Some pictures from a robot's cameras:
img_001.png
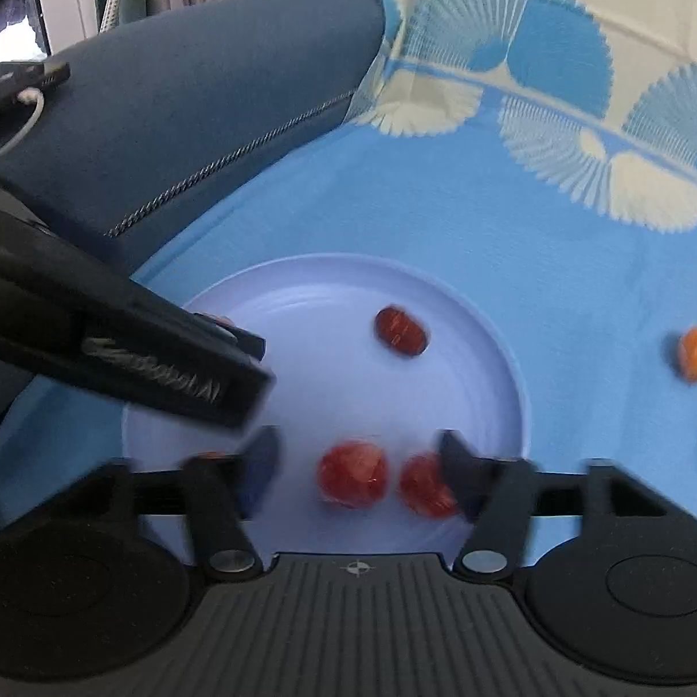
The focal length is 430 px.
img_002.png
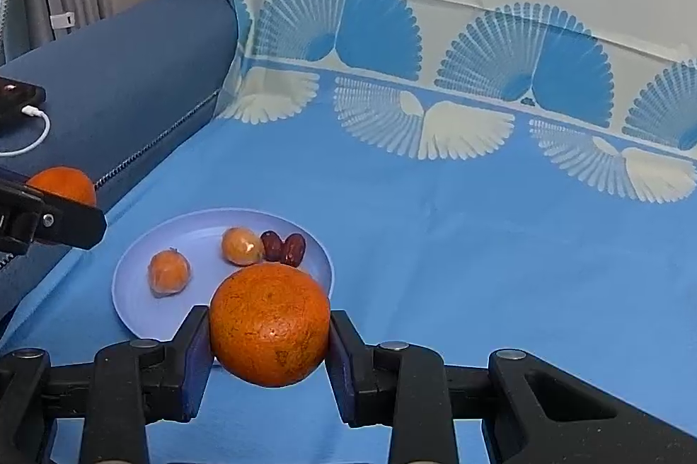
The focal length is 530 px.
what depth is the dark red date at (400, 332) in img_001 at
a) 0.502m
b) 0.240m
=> b
